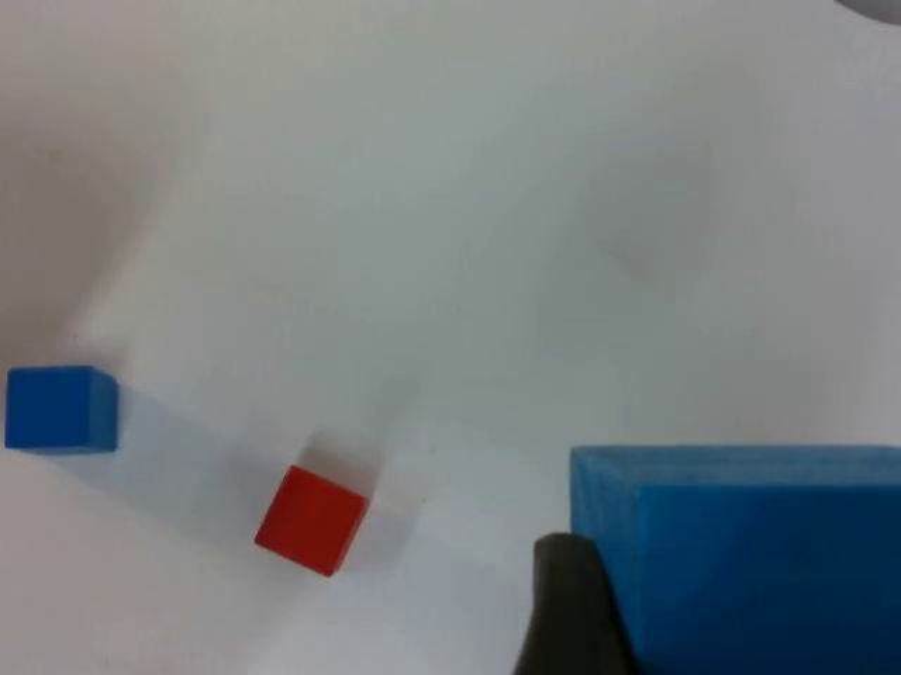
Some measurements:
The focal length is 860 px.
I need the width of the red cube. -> The red cube: about 30 millimetres.
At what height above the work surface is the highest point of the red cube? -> It reaches 28 millimetres.
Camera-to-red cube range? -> About 296 millimetres.
